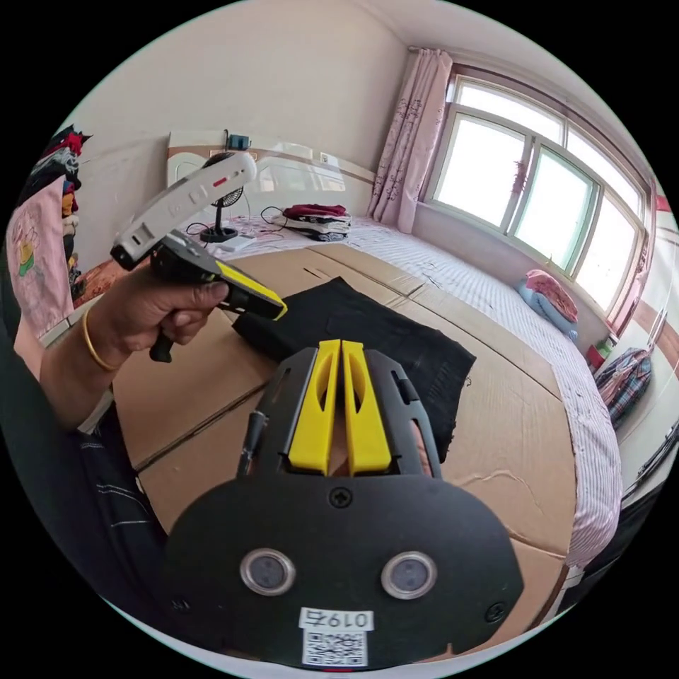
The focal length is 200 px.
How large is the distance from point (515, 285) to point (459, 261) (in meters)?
0.676

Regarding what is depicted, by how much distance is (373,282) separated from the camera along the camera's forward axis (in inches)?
25.15

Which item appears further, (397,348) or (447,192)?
(447,192)

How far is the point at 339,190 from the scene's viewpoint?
4.946 ft

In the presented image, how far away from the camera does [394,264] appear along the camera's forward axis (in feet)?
3.115

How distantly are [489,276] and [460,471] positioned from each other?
6.232 feet

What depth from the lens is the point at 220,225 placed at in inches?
29.73

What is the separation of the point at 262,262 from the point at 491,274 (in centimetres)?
210.9

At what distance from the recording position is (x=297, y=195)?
122.4 centimetres

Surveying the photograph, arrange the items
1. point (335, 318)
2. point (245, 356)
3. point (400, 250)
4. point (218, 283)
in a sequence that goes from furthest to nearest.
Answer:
point (400, 250), point (335, 318), point (245, 356), point (218, 283)

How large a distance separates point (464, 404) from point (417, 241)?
6.003 feet

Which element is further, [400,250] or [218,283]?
[400,250]

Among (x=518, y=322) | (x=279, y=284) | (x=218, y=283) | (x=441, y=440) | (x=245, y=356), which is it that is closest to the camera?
(x=218, y=283)

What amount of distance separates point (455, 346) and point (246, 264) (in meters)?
0.620

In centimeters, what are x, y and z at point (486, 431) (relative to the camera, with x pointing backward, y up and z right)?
(-27.4, -15.4, 25.4)

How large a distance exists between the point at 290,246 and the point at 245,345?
63.3 cm

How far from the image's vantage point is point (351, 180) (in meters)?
1.547

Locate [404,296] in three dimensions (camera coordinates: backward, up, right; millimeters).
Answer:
(-614, 152, 201)

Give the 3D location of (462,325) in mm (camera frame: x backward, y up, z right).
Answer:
(-557, 55, 379)

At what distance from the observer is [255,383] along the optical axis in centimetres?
27.5

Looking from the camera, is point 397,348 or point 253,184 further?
point 253,184

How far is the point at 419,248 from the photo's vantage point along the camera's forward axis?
56.57 inches

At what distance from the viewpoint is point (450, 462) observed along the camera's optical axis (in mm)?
227
